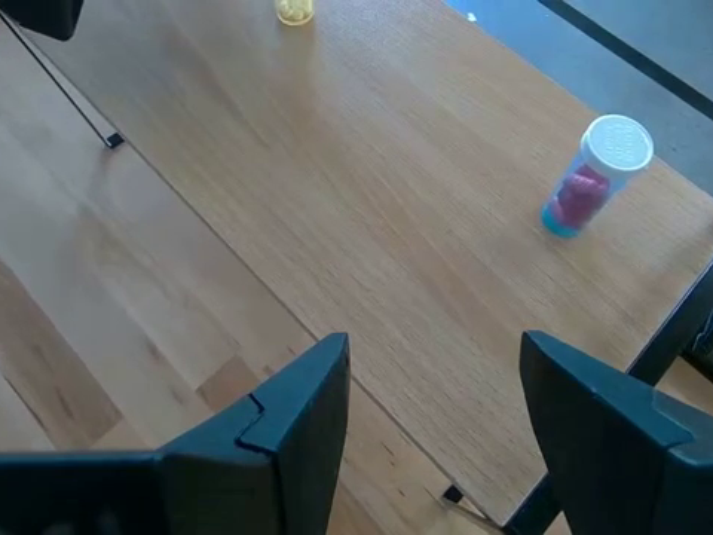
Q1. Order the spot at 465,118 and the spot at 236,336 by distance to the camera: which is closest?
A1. The spot at 465,118

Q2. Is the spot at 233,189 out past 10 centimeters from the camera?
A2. Yes

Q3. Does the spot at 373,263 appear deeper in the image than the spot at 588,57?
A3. No

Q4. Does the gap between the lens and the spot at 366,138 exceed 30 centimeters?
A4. No

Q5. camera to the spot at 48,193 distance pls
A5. 41.8 centimeters

